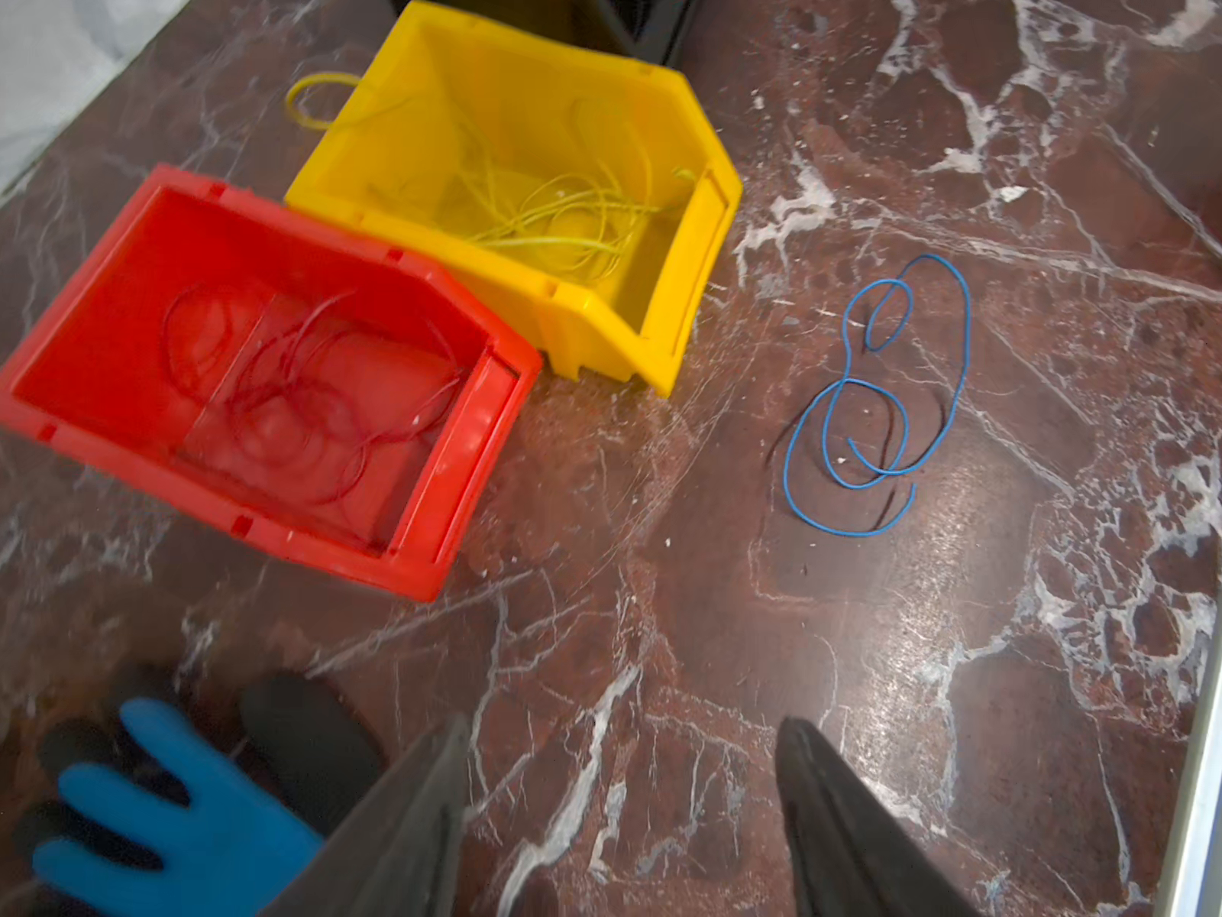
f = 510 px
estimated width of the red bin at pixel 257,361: 11.9 cm.
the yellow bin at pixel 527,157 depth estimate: 30.5 cm.
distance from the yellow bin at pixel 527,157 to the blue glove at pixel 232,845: 33.9 cm.
